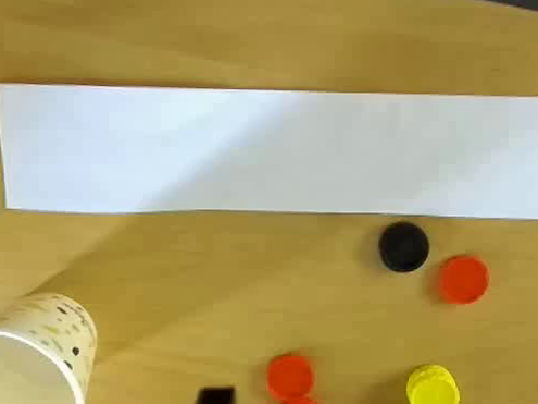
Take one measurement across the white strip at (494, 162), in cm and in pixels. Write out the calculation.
Real size ≈ 7.3 cm
Endpoints: (493, 218), (496, 97)
Apparent size = √((496 - 493)² + (218 - 97)²) = 121 px
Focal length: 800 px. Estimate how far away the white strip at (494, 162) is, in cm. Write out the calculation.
Distance = focal length × real size / apparent size = 800 × 7.3 / 121 = 48.3 cm
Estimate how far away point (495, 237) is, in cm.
50.4
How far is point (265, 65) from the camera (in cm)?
46.6
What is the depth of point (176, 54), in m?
0.463
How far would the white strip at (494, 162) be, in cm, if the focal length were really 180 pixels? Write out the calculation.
Distance = focal length × real size / apparent size = 180 × 7.3 / 121 = 10.9 cm
